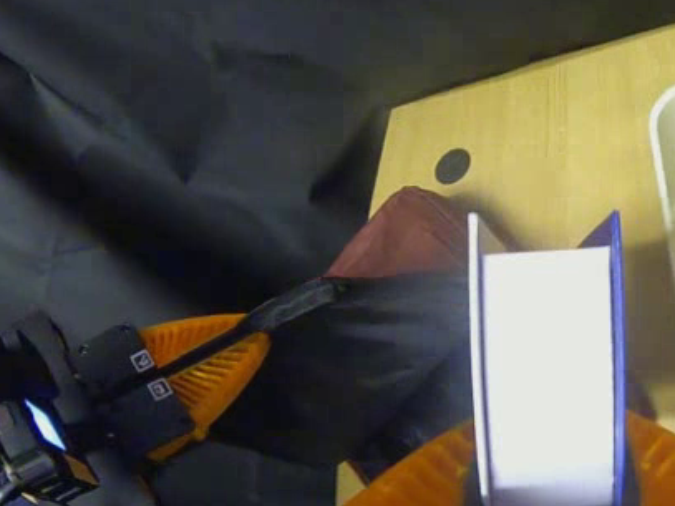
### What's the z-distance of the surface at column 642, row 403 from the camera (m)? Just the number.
0.407

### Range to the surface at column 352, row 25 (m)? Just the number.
0.561

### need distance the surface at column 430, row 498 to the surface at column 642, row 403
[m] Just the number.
0.400

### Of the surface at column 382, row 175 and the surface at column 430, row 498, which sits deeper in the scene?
surface at column 382, row 175

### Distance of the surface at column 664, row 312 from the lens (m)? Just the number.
0.414

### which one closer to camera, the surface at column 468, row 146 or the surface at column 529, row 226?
surface at column 529, row 226

